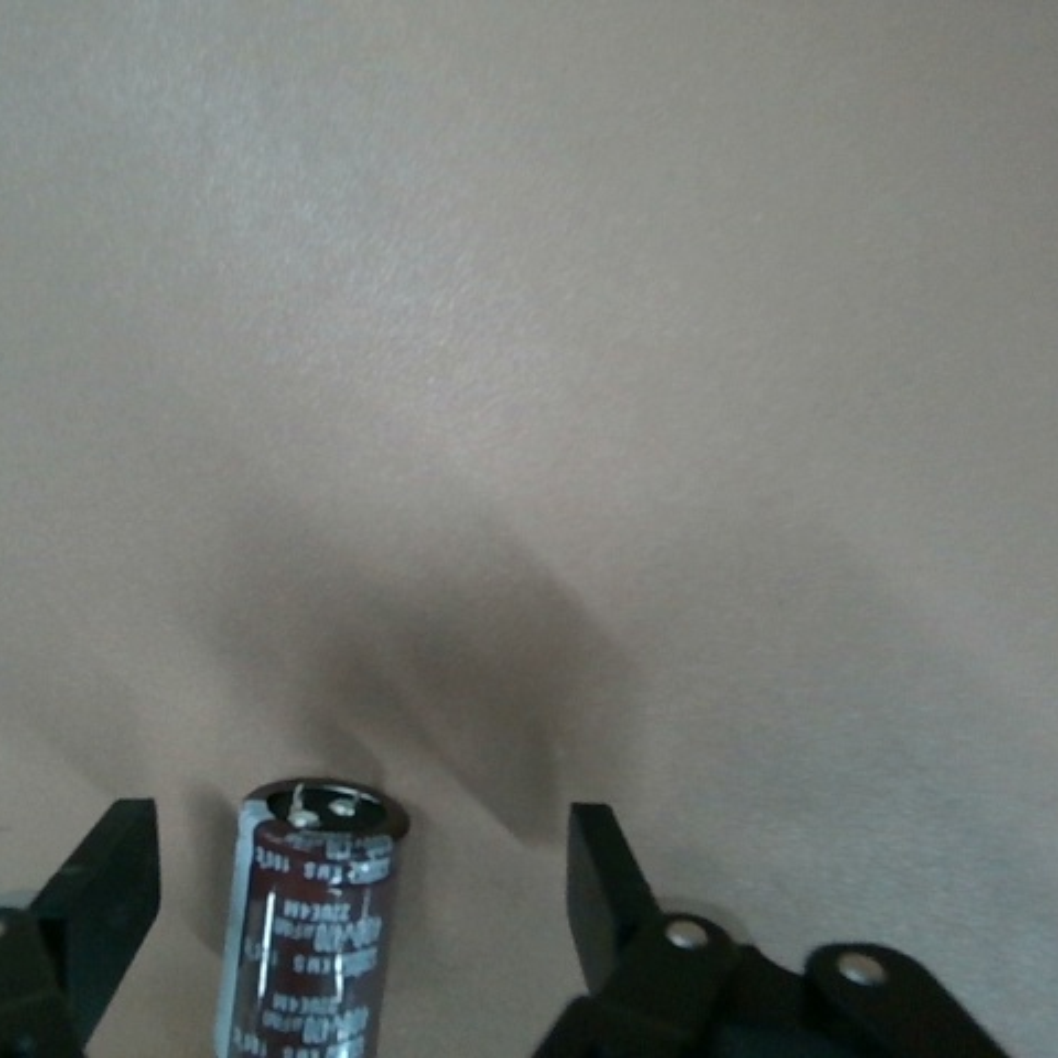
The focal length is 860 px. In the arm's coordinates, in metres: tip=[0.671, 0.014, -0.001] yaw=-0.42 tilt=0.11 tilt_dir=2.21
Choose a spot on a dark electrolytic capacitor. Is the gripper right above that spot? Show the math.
Dark electrolytic capacitor: at (320, 926)
Going straight down, the gripper lands at: (361, 861)
Error right in the picture ≈ -0.002 m
Error up in the picture ≈ -0.002 m
Picture right, in the arm's axes = (cos(yaw), sin(yaw)) = (cos(-0.42), sin(-0.42)) = (0.913, -0.408)
Picture up, in the arm's axes = (-sin(yaw), cos(yaw)) = (0.408, 0.913)
Move = error right * picture right + error up * picture up = -0.002 * (0.913, -0.408) + (-0.002) * (0.408, 0.913) = (-0.003, -0.001) m
Goal = tip + move = (0.671, 0.014) + (-0.003, -0.001) = (0.668, 0.013) m
Distance to move = sqrt((-0.003)^2 + (-0.001)^2) = 0.003 m
Lined up (within 0.02 m)? 0.003 < 0.02, so yes
